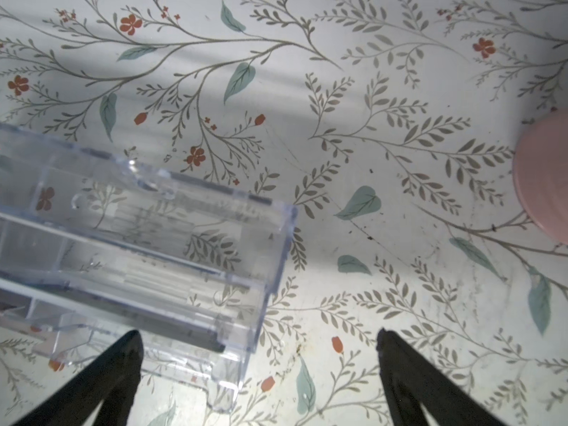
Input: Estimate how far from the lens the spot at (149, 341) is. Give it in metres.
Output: About 0.15 metres from the camera.
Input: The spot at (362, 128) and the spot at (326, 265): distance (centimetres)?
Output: They're about 9 centimetres apart.
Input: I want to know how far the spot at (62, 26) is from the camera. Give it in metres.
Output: It's roughly 0.16 metres from the lens.
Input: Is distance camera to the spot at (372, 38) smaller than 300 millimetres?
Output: Yes
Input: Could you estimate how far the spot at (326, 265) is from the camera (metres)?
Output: Somewhere near 0.16 metres.
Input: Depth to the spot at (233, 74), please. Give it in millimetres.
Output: Roughly 168 millimetres from the viewpoint.
